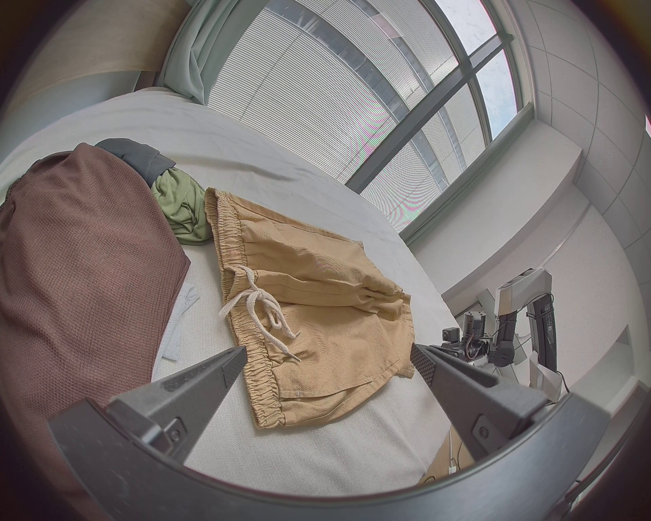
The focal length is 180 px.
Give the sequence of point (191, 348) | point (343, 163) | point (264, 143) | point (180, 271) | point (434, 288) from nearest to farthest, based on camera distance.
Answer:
point (191, 348)
point (180, 271)
point (264, 143)
point (434, 288)
point (343, 163)

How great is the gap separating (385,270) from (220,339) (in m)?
0.551

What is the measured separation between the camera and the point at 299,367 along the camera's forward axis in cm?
18.5

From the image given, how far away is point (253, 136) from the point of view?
2.301ft

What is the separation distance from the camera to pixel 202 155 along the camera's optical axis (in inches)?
13.06

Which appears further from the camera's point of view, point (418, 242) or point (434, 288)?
point (418, 242)

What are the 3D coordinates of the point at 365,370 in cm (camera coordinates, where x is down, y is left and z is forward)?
(17.1, -6.2, 24.2)

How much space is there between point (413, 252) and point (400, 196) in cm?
74.7

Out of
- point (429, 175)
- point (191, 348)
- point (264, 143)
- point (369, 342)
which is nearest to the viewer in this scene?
point (191, 348)

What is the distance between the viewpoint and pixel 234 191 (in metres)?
0.336

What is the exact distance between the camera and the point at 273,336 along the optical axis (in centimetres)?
17.9

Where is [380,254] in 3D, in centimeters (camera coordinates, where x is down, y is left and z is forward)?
(-2.6, -22.3, 68.5)

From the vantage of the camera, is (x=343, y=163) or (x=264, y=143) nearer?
(x=264, y=143)

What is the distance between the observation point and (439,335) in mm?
549

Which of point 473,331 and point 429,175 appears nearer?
point 473,331

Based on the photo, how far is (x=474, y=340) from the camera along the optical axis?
0.319m

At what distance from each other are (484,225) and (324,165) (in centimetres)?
178.3

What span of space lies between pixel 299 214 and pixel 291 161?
503mm

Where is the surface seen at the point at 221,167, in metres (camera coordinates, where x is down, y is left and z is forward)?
(-0.226, 0.250, 0.355)

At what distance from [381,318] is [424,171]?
1709mm

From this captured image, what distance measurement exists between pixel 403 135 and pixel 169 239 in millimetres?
1604

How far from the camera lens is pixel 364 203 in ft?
4.249

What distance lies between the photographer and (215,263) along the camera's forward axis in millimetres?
217
